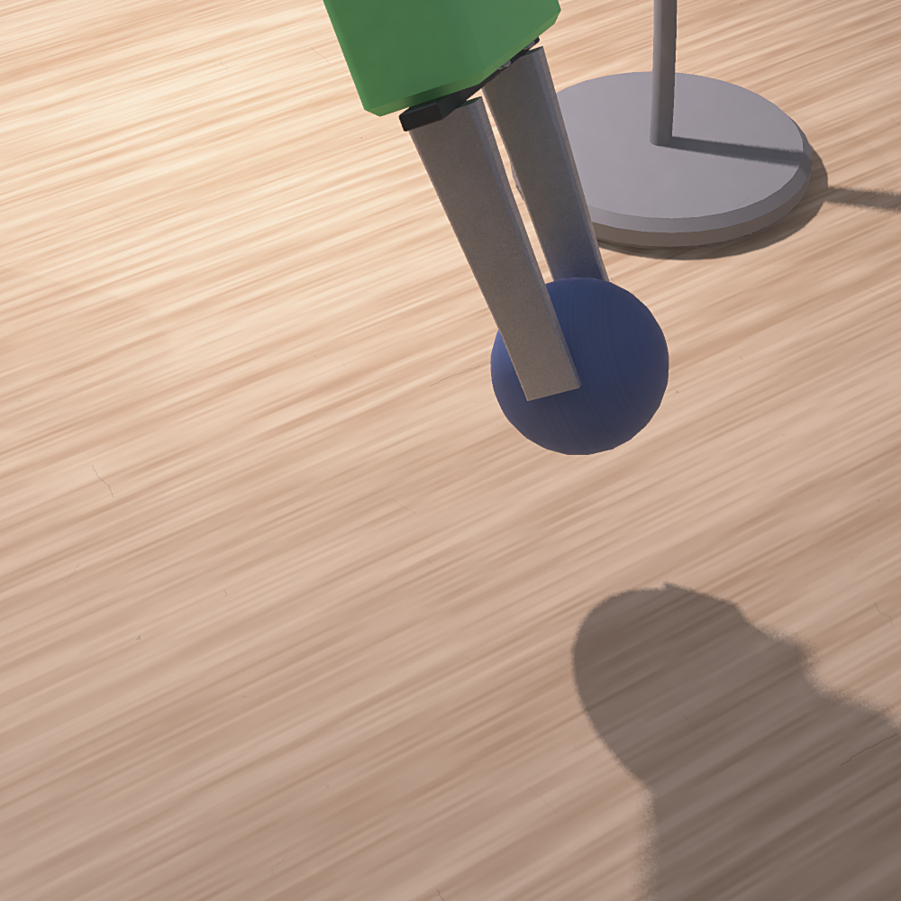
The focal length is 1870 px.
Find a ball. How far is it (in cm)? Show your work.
Location: (605, 368)
Edges: (518, 430), (645, 305)
Size in the image = √((645 - 518)² + (430 - 305)²) = 178 px
True size ≈ 6.5 cm
Distance = focal length × true size / size in the image = 1870 × 6.5 / 178 = 68.3 cm
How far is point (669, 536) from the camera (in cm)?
75.5
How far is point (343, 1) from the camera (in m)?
0.611
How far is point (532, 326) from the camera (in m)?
0.657
